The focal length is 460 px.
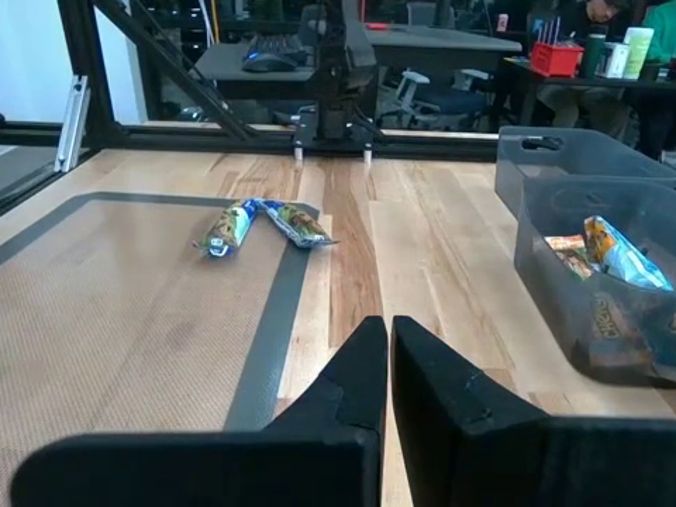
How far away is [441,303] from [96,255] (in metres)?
0.326

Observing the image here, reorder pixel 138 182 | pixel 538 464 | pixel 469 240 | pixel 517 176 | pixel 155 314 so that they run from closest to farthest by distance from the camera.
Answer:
pixel 538 464, pixel 155 314, pixel 469 240, pixel 517 176, pixel 138 182

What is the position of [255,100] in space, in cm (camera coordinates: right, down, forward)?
(-19.6, -36.4, 109.4)

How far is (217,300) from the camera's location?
380 millimetres

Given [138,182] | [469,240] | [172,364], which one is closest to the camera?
[172,364]

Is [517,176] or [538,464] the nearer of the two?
[538,464]

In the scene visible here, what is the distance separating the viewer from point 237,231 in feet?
1.511

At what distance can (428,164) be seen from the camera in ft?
2.369

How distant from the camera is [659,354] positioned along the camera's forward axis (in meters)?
0.297

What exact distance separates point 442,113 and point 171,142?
9.701 ft

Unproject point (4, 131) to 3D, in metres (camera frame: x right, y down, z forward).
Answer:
(-0.540, -0.198, 0.742)

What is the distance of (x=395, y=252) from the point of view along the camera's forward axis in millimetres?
462

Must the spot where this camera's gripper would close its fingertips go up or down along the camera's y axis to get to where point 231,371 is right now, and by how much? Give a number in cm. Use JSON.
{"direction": "down", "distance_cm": 6.0}

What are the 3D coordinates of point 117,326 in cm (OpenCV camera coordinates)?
(-16.7, 5.5, 34.7)

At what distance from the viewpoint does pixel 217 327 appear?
13.79 inches

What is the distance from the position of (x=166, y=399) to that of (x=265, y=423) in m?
0.066

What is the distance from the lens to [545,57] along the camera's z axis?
7.777ft

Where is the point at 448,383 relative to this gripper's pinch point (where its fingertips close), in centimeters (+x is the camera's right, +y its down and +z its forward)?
(0.5, 0.1, -3.9)

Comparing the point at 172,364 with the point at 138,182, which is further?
the point at 138,182

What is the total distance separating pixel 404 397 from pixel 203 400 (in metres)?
0.232

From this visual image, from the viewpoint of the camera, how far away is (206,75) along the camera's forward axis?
3.532 feet

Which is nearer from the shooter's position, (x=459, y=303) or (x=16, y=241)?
(x=459, y=303)

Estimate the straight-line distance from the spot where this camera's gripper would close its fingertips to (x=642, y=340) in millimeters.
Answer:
267

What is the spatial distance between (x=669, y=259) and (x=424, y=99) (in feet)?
10.775

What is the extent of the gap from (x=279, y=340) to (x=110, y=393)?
0.377ft

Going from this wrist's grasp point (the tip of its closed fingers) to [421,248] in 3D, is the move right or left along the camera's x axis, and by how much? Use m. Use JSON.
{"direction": "right", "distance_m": 0.075}

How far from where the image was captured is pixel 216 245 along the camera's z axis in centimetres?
43.0
